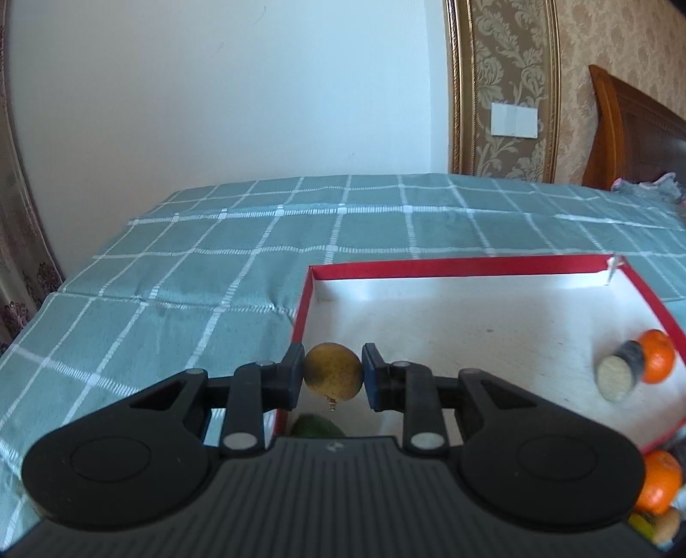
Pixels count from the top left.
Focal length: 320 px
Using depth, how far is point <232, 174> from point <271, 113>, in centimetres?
about 18.1 cm
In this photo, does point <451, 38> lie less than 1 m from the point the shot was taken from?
yes
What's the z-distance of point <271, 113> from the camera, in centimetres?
about 68.5 cm
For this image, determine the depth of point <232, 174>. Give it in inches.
about 29.5 in
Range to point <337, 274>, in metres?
about 0.259 m
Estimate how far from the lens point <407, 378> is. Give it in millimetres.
about 94 mm
